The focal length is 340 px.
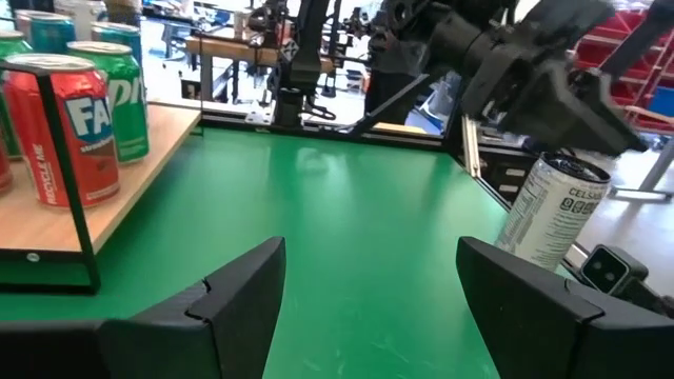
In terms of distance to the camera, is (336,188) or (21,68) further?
(336,188)

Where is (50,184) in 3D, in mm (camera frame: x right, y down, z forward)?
(-242, -7, 281)

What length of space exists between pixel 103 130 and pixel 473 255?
0.315 metres

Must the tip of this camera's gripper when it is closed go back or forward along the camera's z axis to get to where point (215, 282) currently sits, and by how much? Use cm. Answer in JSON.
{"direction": "back", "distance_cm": 3.7}

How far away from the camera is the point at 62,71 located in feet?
0.833

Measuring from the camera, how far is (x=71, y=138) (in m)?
0.268

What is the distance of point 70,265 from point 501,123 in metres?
0.369

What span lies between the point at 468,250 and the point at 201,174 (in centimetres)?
46.7

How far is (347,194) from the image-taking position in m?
0.514

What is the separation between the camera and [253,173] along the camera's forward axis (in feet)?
1.726

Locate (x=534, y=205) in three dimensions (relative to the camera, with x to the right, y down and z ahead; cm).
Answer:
(17.1, 1.1, 29.9)

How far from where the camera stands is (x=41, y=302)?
10.58 inches

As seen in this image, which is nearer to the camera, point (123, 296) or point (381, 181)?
point (123, 296)

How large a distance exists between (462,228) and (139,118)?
1.403ft

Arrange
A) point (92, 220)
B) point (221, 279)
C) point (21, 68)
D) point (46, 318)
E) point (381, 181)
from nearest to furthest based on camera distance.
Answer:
point (221, 279), point (21, 68), point (46, 318), point (92, 220), point (381, 181)

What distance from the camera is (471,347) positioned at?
295 mm

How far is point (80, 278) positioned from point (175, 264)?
75 millimetres

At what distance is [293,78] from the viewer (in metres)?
0.635

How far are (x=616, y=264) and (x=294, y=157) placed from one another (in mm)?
472

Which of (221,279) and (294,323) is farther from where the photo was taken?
(294,323)

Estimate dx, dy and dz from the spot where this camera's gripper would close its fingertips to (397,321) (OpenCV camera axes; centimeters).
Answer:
(4.2, 9.8, 19.9)

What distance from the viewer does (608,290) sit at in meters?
0.364

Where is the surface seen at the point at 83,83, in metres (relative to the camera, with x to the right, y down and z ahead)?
(-0.201, -0.086, 0.263)

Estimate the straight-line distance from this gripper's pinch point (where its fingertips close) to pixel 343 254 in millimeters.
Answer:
280

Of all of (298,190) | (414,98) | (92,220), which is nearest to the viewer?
(92,220)

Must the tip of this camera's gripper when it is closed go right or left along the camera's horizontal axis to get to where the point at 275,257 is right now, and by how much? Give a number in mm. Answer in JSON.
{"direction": "left", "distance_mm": 28}

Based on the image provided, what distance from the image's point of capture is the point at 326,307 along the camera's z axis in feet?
1.017
